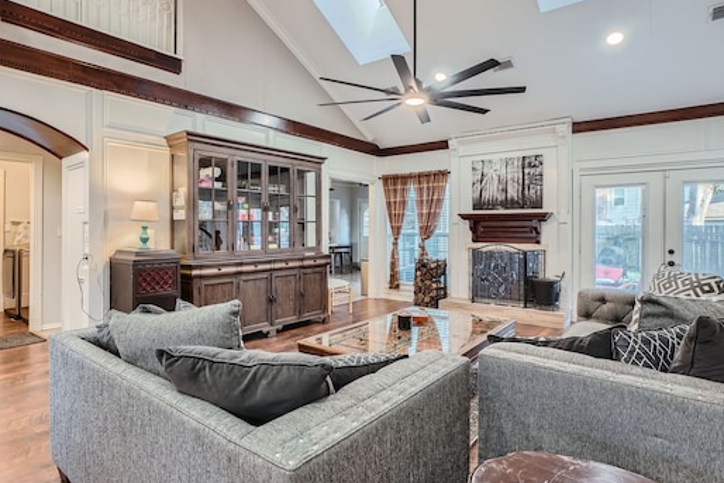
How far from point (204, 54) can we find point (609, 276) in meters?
5.66

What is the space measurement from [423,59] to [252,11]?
2190 millimetres

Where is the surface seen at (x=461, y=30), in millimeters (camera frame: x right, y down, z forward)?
(1102, -2355, 4665)

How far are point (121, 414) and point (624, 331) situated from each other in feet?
6.04

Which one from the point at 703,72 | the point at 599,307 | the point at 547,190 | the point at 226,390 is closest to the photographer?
the point at 226,390

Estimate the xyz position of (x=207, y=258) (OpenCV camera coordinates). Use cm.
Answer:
(-162, 17, 443)

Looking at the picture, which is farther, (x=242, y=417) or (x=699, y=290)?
(x=699, y=290)

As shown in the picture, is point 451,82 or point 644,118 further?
point 644,118

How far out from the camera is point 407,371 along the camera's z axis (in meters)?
1.45

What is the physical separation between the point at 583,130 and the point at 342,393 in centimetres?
561

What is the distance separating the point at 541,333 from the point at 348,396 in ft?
14.6

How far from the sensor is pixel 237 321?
1638 mm

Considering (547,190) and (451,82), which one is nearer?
(451,82)

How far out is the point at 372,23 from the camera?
517 cm

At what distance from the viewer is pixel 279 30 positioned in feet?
17.6

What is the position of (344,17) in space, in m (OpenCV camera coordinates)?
(-0.22, -2.72, 5.05)

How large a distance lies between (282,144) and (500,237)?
3358mm

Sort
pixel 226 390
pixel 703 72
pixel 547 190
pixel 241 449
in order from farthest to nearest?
pixel 547 190 > pixel 703 72 > pixel 226 390 > pixel 241 449

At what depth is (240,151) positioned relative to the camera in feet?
15.4

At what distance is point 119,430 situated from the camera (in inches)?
57.2

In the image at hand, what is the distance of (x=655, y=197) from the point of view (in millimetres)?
5252

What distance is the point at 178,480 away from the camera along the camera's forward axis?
3.95ft

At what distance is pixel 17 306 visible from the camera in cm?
531
